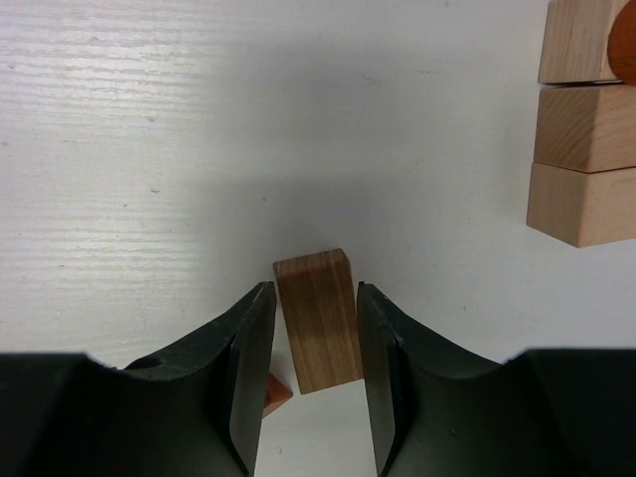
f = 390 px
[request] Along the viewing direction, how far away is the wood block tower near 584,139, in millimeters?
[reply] About 141 millimeters.
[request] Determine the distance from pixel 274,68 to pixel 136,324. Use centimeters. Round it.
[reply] Roughly 11 centimeters.
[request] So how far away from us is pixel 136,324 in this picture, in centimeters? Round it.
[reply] Its depth is about 16 centimeters.
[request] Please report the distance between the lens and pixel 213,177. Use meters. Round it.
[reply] 0.14 meters or so.
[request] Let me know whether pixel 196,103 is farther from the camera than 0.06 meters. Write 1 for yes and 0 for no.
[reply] 1
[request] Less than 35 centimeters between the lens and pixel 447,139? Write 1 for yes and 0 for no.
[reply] 1
